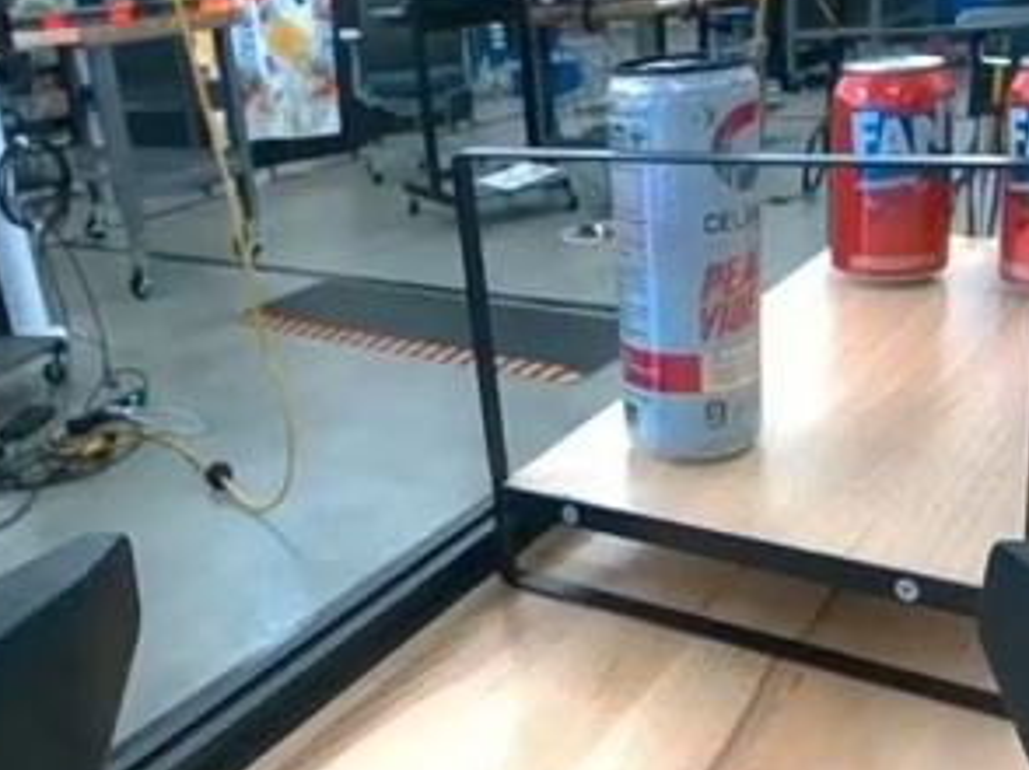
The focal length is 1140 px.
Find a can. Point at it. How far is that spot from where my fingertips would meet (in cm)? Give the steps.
Where the fingertips would meet: at (566, 588), depth ≈ 11.0 cm
Can: at (890, 96), depth ≈ 61.2 cm
Ahead = object depth - fingertip depth = 61.2 - 11.0 = 50.2 cm
Right of the fingertips ≈ 22.3 cm
Down from the fingertips ≈ -17.8 cm
Straight-line distance = √(ahead² + right² + down²) = √(50.2² + 22.3² + (-17.8)²) = 57.7 cm
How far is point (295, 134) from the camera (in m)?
5.67
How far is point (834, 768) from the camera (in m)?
0.35
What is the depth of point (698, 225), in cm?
42.2
